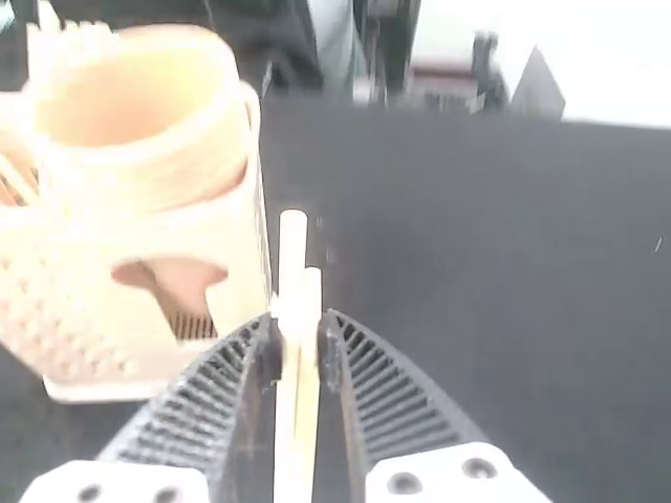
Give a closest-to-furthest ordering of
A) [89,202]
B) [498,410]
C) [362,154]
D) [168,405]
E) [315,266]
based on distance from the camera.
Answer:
[168,405]
[89,202]
[498,410]
[315,266]
[362,154]

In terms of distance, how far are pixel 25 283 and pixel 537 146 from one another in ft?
1.26

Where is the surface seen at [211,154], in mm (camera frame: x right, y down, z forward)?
(-46, -34, 164)

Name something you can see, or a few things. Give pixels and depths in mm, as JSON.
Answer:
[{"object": "basket", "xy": [115, 305], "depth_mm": 216}]

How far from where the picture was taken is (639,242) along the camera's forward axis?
0.35 m

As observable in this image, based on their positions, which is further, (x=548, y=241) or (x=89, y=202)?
(x=548, y=241)

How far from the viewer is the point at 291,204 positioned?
0.36m

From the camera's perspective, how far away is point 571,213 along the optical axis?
368 mm

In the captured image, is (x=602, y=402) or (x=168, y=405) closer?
(x=168, y=405)

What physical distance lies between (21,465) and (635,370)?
35.8 centimetres

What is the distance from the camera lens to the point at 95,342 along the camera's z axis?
243 mm

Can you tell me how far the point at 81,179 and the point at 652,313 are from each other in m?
0.34

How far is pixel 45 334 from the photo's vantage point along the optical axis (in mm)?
231

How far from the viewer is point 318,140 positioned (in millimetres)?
406

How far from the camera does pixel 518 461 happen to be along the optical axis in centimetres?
26.2

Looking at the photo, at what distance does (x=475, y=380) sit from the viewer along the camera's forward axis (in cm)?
28.7

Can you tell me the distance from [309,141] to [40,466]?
29.1 centimetres

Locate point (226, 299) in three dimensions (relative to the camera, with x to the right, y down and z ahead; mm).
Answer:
(-55, 22, 219)
